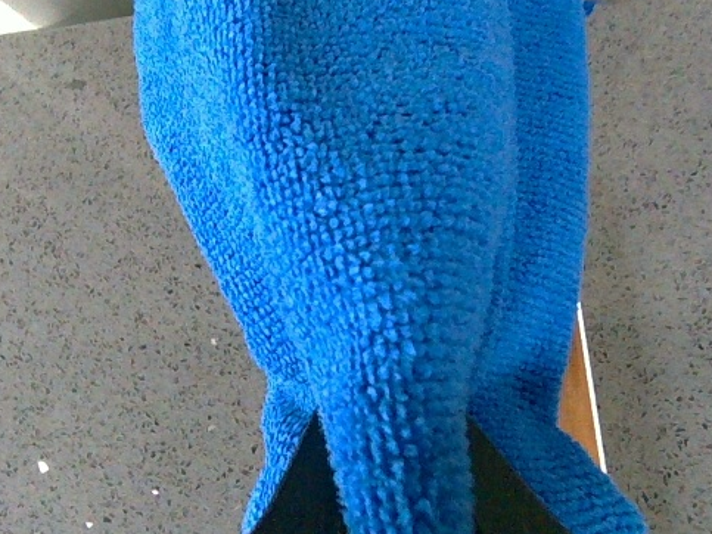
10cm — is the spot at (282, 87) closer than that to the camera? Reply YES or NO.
YES.
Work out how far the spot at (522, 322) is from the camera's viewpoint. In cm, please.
12.1cm from the camera.
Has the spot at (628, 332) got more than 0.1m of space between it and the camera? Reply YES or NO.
YES.
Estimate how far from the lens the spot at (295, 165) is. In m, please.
Depth: 0.079m.
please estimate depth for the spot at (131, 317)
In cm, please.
Somewhere near 28.9cm.
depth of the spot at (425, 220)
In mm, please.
Close to 73mm.
